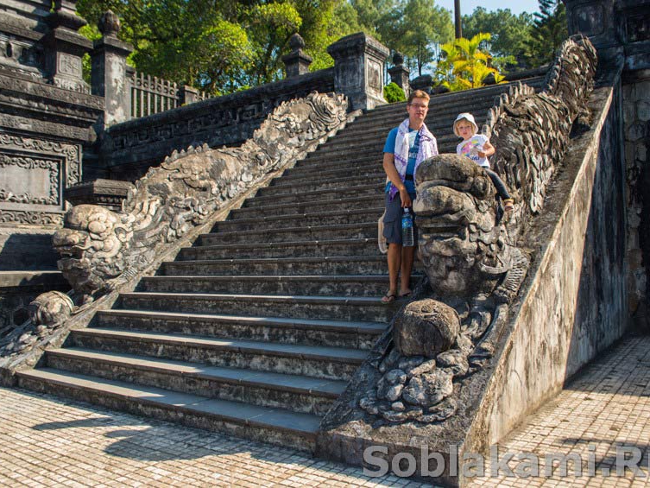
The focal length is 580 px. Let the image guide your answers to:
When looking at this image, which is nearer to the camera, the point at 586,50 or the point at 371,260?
the point at 371,260

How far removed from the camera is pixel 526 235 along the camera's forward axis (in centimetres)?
489

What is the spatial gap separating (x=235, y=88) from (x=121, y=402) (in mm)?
23936

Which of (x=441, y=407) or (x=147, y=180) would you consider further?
(x=147, y=180)

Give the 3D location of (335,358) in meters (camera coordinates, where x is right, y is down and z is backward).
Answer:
(0.08, 0.84, -4.30)

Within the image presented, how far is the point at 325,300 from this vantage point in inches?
201

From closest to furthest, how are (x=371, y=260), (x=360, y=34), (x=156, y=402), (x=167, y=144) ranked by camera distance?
1. (x=156, y=402)
2. (x=371, y=260)
3. (x=360, y=34)
4. (x=167, y=144)

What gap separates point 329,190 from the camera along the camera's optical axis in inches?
300

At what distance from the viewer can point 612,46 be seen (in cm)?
859

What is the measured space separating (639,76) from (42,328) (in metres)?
8.53

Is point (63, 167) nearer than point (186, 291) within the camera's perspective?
No

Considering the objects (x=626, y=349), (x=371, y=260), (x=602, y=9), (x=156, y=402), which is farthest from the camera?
(x=602, y=9)

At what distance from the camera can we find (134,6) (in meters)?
24.3

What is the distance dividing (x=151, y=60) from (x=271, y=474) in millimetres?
23843

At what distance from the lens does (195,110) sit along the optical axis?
11840 mm

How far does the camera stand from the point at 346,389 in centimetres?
382

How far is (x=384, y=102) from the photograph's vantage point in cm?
1130

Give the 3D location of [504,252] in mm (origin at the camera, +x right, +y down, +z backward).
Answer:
(1300, 63, -4246)

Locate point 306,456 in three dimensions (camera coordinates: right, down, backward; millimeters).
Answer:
(-118, 1312, -3596)

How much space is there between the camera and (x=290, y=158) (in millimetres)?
9366

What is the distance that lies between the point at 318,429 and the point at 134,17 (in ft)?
81.7

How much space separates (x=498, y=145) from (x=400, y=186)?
101 centimetres

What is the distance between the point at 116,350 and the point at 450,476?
12.4 feet
